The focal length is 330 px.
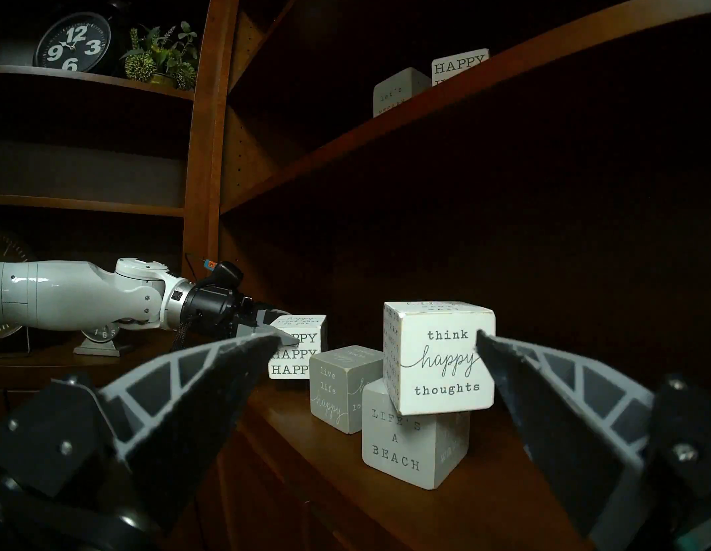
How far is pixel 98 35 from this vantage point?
1.943ft

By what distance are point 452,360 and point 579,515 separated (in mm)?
175

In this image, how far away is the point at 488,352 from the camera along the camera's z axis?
10.4cm

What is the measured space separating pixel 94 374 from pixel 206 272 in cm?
28.6

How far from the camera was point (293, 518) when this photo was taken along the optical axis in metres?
0.32

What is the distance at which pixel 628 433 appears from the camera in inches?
2.17

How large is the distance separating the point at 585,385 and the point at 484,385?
0.18 metres

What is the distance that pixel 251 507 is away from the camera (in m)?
0.46

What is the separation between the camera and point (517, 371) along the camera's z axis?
8.9cm

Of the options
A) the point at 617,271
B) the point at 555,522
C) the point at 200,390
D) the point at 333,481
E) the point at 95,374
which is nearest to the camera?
the point at 200,390

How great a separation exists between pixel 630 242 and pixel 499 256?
16.9cm

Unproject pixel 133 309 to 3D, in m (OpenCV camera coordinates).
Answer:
(-0.313, 0.050, 0.438)

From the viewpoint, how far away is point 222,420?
8.9 cm

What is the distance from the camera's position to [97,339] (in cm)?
63.9

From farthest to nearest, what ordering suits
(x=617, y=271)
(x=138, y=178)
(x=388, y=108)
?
1. (x=138, y=178)
2. (x=388, y=108)
3. (x=617, y=271)

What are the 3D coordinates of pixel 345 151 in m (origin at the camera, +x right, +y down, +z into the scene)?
(-0.010, -0.110, 0.279)

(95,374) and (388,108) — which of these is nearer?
(388,108)

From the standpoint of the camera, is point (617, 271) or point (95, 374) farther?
point (95, 374)

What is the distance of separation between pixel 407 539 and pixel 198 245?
607 millimetres

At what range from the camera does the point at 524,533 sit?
0.623 ft

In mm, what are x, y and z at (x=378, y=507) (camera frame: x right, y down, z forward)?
(16, 177, 235)

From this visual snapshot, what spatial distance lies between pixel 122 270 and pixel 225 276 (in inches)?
5.85

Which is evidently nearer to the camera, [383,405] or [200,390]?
[200,390]
